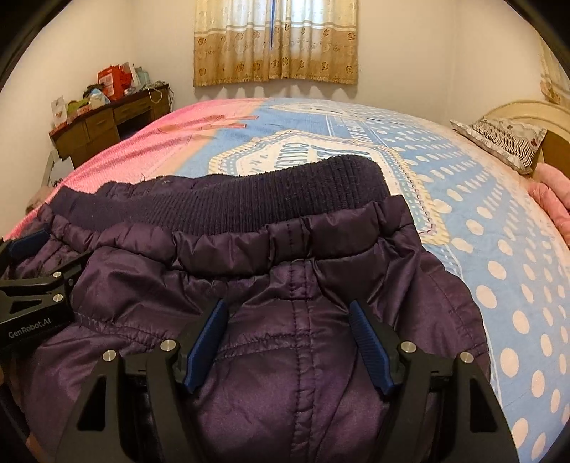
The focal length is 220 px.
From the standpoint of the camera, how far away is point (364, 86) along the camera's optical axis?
1.383 metres

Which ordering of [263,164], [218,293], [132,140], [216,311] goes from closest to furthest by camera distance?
1. [216,311]
2. [218,293]
3. [263,164]
4. [132,140]

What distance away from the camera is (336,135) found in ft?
1.374

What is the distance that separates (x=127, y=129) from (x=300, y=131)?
5.759 ft

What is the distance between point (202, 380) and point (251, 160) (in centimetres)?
30.5

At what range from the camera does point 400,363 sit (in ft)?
0.205

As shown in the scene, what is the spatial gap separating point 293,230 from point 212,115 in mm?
688

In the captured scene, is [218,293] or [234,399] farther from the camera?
[218,293]

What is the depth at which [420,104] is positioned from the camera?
1.357 meters

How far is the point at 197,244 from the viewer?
4.62 inches

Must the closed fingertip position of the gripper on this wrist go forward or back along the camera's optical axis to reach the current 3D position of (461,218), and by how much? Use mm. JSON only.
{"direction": "forward", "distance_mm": 88}

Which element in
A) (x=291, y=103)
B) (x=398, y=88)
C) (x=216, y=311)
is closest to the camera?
(x=216, y=311)

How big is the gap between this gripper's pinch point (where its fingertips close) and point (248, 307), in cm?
2.9

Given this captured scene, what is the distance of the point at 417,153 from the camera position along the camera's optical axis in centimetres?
38.4

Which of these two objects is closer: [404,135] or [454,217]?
[454,217]

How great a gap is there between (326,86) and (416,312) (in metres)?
1.919

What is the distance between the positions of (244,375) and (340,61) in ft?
6.350

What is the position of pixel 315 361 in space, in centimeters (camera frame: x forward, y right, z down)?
(8.3, 1.1, 4.9)

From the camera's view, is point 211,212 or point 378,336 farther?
point 211,212

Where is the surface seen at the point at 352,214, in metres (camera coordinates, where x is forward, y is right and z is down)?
(0.115, 0.035, -0.016)

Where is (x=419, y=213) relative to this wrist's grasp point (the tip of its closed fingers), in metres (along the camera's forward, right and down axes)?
(0.091, 0.151, -0.073)

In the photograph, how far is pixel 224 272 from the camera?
0.384ft

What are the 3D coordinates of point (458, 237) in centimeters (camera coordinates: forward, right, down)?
(19.1, 19.0, -0.8)

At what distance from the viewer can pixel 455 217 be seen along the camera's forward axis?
0.715ft

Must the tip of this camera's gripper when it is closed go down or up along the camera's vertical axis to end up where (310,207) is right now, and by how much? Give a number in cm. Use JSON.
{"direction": "up", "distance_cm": 5.7}

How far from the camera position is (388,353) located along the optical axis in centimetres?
6.5

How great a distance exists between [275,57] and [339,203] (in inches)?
72.97
